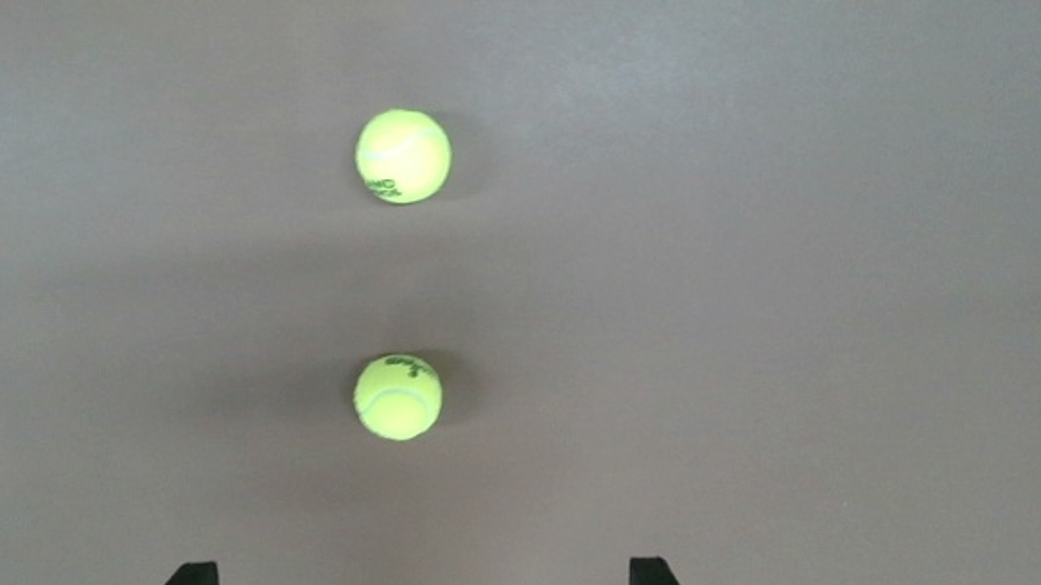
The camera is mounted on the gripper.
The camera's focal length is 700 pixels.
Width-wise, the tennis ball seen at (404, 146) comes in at 6.8 cm.
